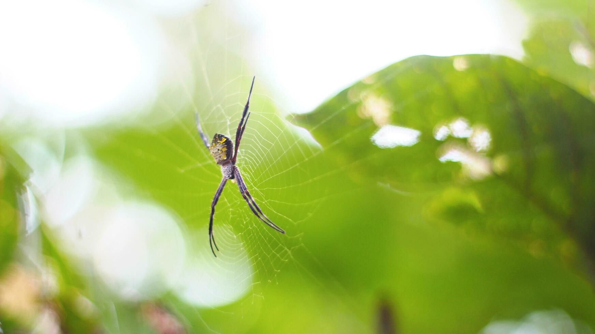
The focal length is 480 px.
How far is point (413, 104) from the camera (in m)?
0.06
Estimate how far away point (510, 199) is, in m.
0.06
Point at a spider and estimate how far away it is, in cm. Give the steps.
Pixel: (231, 169)
Edge pixels: (215, 257), (253, 78)
Size in the image = sqrt((253 - 215)^2 + (257 - 78)^2) = 183 px
True size: about 4.8 cm
Depth = focal length * true size / size in the image = 480 * 4.8 / 183 = 12.6 cm
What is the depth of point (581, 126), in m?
0.06
